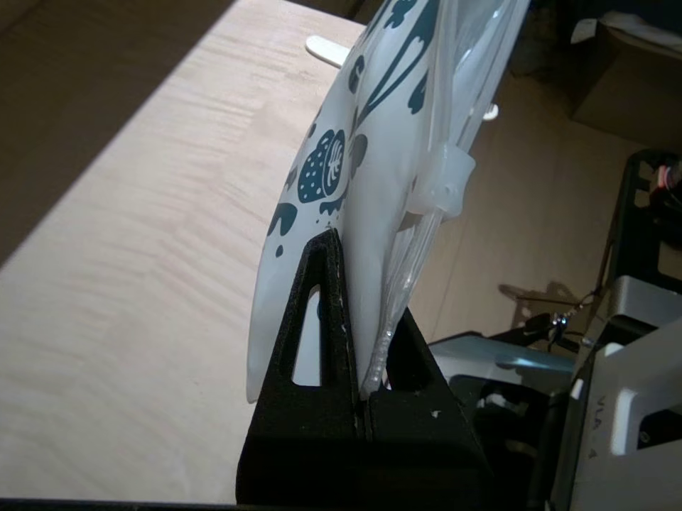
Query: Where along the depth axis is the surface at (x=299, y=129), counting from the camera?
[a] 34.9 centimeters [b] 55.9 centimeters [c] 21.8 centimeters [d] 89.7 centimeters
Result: a
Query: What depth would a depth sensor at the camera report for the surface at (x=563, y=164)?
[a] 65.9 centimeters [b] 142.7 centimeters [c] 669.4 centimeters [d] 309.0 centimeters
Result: b
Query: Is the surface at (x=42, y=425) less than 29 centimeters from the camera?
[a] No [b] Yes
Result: b
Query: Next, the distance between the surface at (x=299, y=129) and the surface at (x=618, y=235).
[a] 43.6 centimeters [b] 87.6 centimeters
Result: a
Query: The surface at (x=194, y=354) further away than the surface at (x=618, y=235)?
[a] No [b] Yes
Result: a
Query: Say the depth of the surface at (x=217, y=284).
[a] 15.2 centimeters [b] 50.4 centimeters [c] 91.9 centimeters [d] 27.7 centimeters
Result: d
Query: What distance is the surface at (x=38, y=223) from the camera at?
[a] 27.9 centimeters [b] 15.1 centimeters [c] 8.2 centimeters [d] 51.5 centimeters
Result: a
